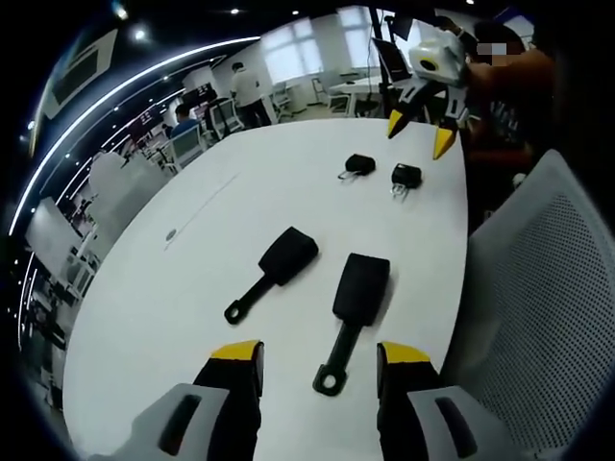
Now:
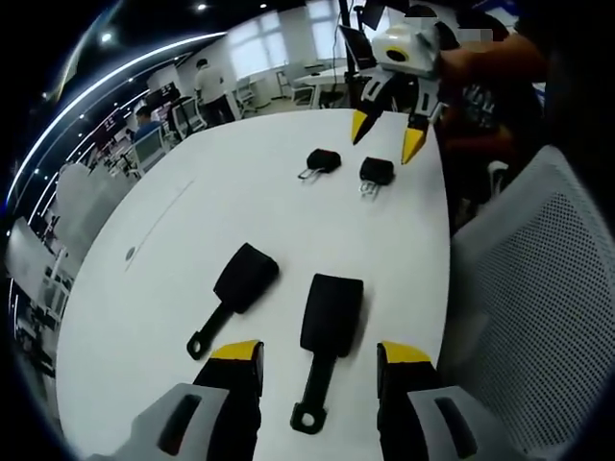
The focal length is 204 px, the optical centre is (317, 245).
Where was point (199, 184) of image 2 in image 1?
[243, 179]
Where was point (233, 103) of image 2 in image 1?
[269, 107]
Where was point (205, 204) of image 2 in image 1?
[250, 195]
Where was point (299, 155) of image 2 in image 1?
[337, 158]
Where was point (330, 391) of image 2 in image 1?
[353, 356]
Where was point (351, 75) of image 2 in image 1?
[385, 86]
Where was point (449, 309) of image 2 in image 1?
[463, 298]
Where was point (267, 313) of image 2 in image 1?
[304, 287]
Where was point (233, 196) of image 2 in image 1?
[278, 190]
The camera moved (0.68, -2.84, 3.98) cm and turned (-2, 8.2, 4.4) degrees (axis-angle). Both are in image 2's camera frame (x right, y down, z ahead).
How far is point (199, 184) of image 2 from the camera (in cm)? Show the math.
In image 1: (243, 179)
Lens distortion: too large to triangulate
Estimated depth ≈ 40.9 cm
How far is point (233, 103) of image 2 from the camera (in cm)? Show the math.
In image 1: (269, 107)
Lens distortion: too large to triangulate
Estimated depth ≈ 282.8 cm
